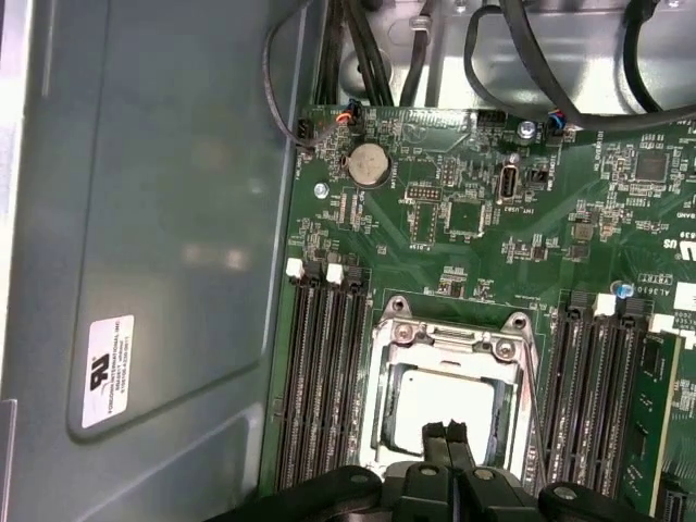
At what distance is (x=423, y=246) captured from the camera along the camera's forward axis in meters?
0.21

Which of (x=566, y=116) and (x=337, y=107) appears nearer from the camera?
(x=566, y=116)

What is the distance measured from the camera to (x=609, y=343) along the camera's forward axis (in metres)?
0.18

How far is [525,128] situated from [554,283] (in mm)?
71

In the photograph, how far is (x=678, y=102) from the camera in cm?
19.0

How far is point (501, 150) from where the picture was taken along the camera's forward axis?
0.648 ft

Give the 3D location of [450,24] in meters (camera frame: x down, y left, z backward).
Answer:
(-0.124, -0.053, -0.216)

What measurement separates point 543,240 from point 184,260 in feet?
0.50

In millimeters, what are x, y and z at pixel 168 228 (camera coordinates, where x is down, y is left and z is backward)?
(-13, 58, -140)

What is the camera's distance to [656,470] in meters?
0.16

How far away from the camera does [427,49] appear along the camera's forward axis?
0.724 feet

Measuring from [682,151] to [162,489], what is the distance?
0.25 metres

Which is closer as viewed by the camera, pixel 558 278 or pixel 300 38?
pixel 558 278

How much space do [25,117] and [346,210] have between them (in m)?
0.15

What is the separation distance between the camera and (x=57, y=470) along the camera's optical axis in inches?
4.34

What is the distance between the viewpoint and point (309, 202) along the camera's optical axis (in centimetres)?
22.2

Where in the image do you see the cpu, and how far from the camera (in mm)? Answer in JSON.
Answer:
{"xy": [440, 401], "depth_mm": 197}

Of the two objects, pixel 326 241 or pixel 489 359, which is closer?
pixel 489 359
